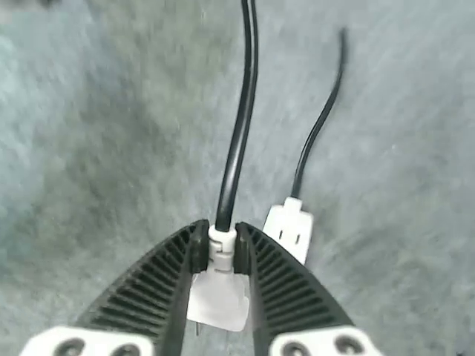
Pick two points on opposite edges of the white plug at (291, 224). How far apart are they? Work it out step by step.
Real size ≈ 3.4 cm
Edge pixels: (271, 207), (309, 239)
Size in the image = √((309 - 271)² + (239 - 207)²) = 50 px
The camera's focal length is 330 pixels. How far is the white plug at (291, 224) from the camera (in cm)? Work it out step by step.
Distance = focal length × real size / size in the image = 330 × 3.4 / 50 = 22.4 cm
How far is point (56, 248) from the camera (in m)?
0.230
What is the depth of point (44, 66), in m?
0.230
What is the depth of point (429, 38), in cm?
25.1
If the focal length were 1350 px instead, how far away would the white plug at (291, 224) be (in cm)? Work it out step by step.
Distance = focal length × real size / size in the image = 1350 × 3.4 / 50 = 91.8 cm
